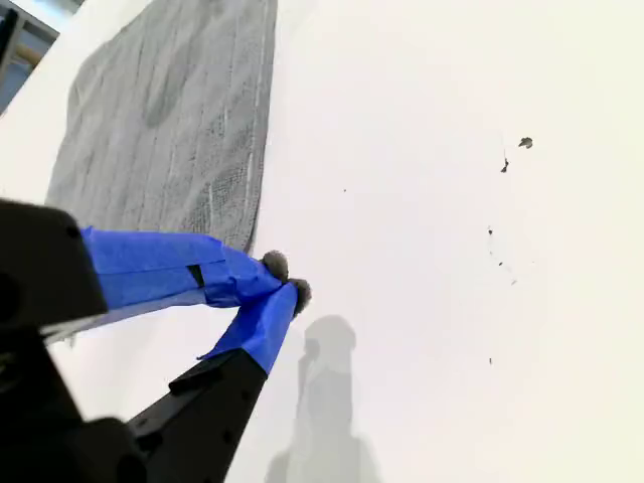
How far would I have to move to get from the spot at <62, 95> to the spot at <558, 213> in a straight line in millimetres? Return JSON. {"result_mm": 485}
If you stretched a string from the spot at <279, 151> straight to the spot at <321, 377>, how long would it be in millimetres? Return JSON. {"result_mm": 98}
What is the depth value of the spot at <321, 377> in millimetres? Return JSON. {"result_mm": 149}
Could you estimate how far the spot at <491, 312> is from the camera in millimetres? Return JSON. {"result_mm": 120}
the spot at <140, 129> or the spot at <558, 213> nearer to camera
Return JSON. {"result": "spot at <558, 213>"}
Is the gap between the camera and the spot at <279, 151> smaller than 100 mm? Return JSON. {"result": false}
